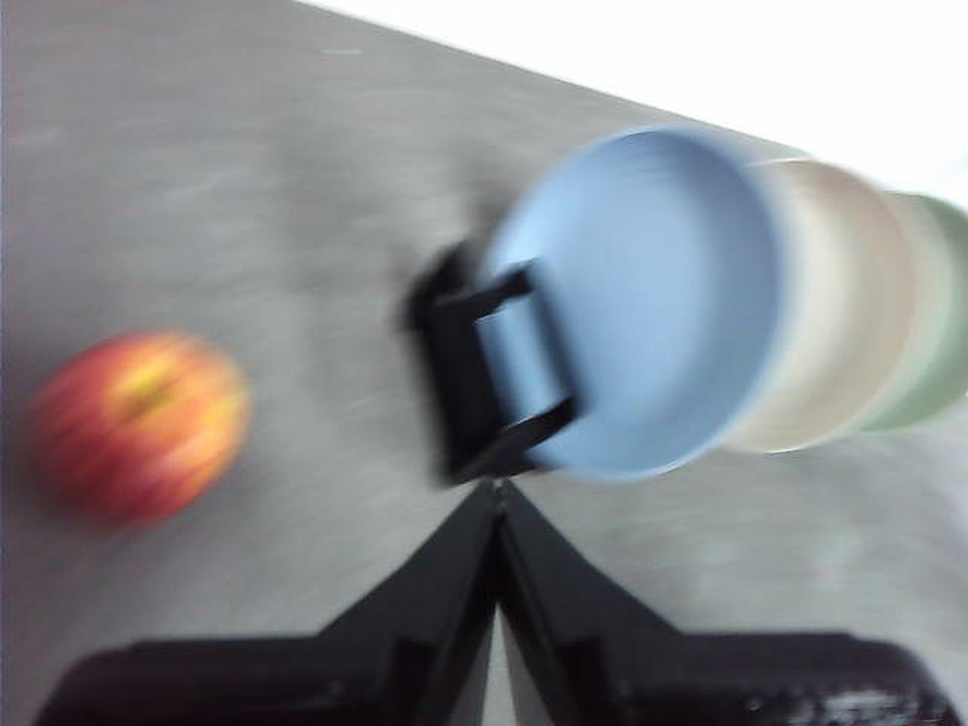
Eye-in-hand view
**Distance, the blue plate at (x=651, y=242) to the apple at (x=142, y=416)? No need to be exact. Don't use digits.**
thirty centimetres

**Compared to 4.6 centimetres, is the apple at (x=142, y=416) wider? Write 1 for yes and 0 for no.**
1

